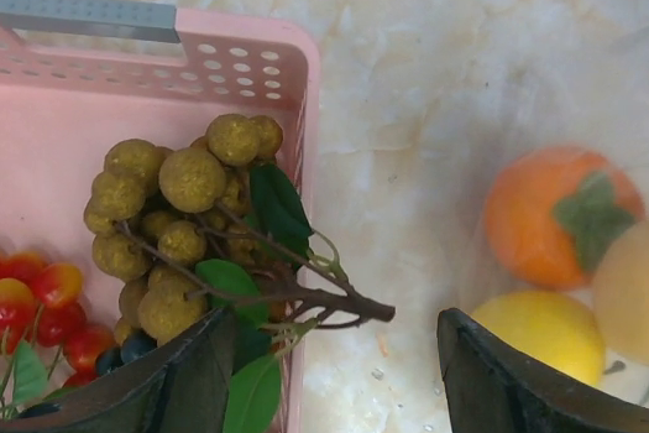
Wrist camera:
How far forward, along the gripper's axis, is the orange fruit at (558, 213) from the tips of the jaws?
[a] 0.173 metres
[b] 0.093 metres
[b]
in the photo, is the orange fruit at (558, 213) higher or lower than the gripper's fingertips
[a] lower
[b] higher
[b]
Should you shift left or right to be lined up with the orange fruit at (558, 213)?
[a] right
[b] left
[a]
